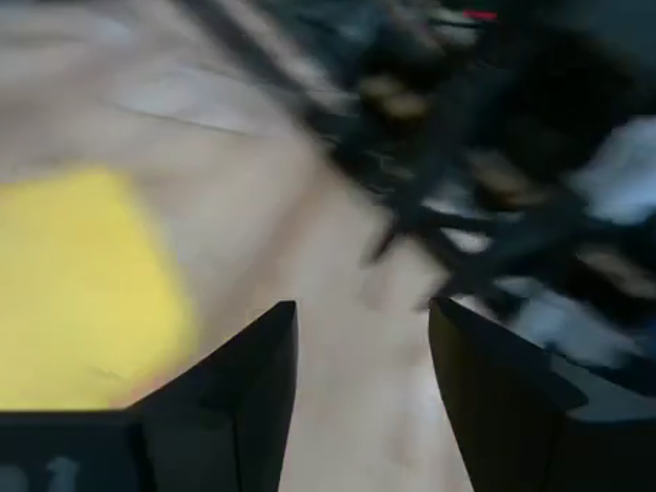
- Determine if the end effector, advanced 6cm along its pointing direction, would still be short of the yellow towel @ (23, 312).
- Yes
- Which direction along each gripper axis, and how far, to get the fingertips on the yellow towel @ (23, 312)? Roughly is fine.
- 15cm left, 5cm down, 9cm forward
